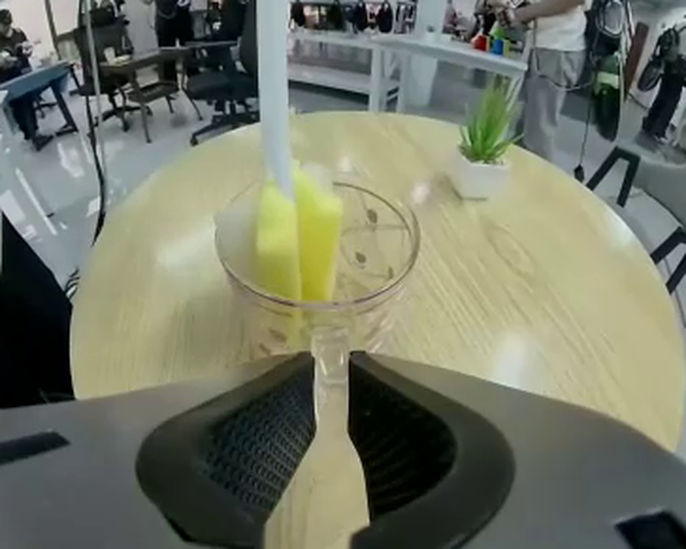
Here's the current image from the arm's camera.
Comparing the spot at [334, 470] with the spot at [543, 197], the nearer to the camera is the spot at [334, 470].
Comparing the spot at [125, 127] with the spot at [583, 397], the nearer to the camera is the spot at [583, 397].
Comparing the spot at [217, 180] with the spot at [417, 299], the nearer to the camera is the spot at [417, 299].
